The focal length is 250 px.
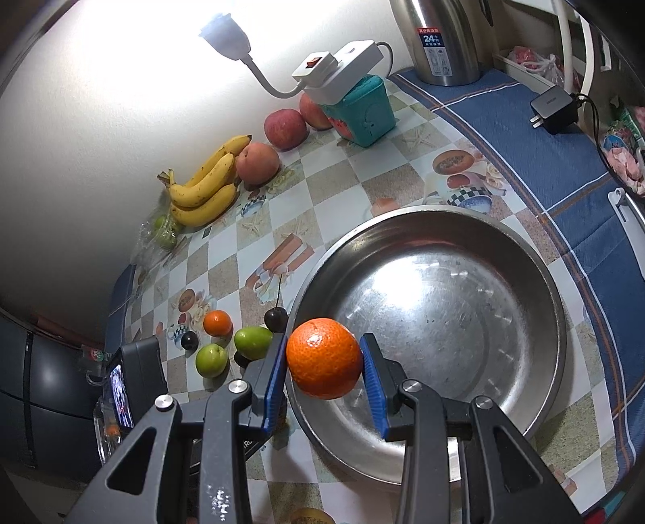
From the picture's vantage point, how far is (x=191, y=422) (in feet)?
0.203

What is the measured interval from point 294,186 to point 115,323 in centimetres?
70.2

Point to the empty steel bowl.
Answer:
(536, 290)

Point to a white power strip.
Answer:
(339, 67)

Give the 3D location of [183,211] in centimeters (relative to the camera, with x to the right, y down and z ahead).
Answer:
(-27.5, -13.1, 42.7)

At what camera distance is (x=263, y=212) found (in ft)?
1.166

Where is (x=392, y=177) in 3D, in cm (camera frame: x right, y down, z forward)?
(8.4, -11.8, 26.8)

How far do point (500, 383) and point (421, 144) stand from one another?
0.281 metres

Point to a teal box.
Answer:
[363, 113]

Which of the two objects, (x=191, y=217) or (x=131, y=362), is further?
(x=191, y=217)

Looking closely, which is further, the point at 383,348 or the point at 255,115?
the point at 255,115

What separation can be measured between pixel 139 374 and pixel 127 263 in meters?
0.782

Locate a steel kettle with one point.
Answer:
[437,40]

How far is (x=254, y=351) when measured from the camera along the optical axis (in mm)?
223

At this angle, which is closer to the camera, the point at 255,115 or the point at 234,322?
the point at 234,322

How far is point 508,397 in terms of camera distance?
13.5 centimetres

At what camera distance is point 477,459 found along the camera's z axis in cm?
4.4

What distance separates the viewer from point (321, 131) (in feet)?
1.248

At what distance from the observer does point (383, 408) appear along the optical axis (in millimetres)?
70

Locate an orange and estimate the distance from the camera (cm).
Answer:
(323, 364), 9.9 cm

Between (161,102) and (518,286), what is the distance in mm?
628

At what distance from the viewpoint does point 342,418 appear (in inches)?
7.58
